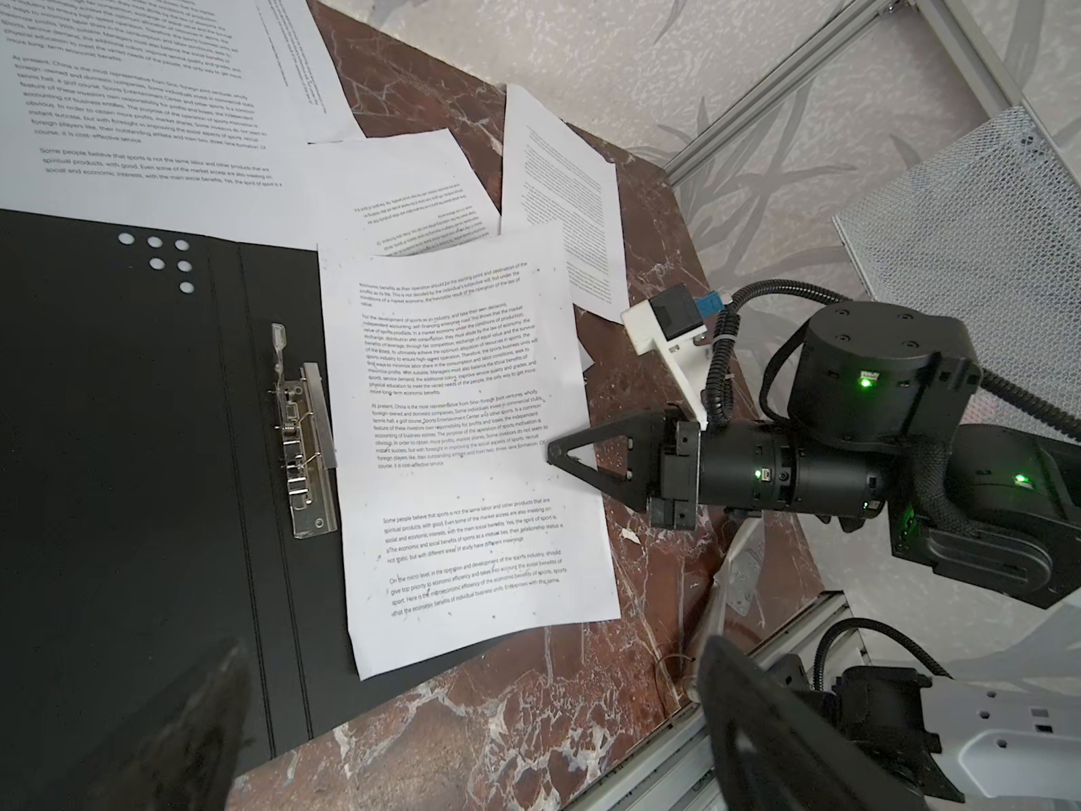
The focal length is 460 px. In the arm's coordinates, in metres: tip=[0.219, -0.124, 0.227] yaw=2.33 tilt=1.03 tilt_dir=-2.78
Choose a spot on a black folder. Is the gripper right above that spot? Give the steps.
Black folder: pixel (59, 522)
Going straight down, the gripper lands at: (257, 650)
Error right in the image ≈ -0.103 m
Error up in the image ≈ 0.055 m
Image right, in the arm's axes = (cos(yaw), sin(yaw)) = (cos(2.33), sin(2.33)) = (-0.688, 0.725)
Image up, in the arm's axes = (-sin(yaw), cos(yaw)) = (-0.725, -0.688)
Move = error right · image right + error up · image up = -0.103 · (-0.688, 0.725) + 0.055 · (-0.725, -0.688) = (0.031, -0.113) m
Target = tip + move = (0.219, -0.124) + (0.031, -0.113) = (0.250, -0.237) m
Distance to move = √(0.031² + (-0.113)²) = 0.117 m
Lined up (within 0.02 m)? 0.117 ≥ 0.02, so no
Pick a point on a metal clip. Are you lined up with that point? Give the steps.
Metal clip: pixel (303, 407)
Going straight down, the gripper lands at: (257, 650)
Error right in the image ≈ 0.001 m
Error up in the image ≈ 0.137 m
Image right, in the arm's axes = (cos(yaw), sin(yaw)) = (cos(2.33), sin(2.33)) = (-0.688, 0.725)
Image up, in the arm's axes = (-sin(yaw), cos(yaw)) = (-0.725, -0.688)
Move = error right · image right + error up · image up = 0.001 · (-0.688, 0.725) + 0.137 · (-0.725, -0.688) = (-0.100, -0.094) m
Target = tip + move = (0.219, -0.124) + (-0.100, -0.094) = (0.119, -0.218) m
Distance to move = √((-0.100)² + (-0.094)²) = 0.137 m
Lined up (within 0.02 m)? 0.137 ≥ 0.02, so no
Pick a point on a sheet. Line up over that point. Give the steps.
Sheet: pixel (473, 533)
Going straight down, the gripper lands at: (257, 650)
Error right in the image ≈ 0.144 m
Error up in the image ≈ 0.075 m
Image right, in the arm's axes = (cos(yaw), sin(yaw)) = (cos(2.33), sin(2.33)) = (-0.688, 0.725)
Image up, in the arm's axes = (-sin(yaw), cos(yaw)) = (-0.725, -0.688)
Move = error right · image right + error up · image up = 0.144 · (-0.688, 0.725) + 0.075 · (-0.725, -0.688) = (-0.153, 0.053) m
Target = tip + move = (0.219, -0.124) + (-0.153, 0.053) = (0.066, -0.071) m
Distance to move = √((-0.153)² + 0.053²) = 0.162 m
Lined up to begin with (within 0.02 m)? 0.162 ≥ 0.02, so no
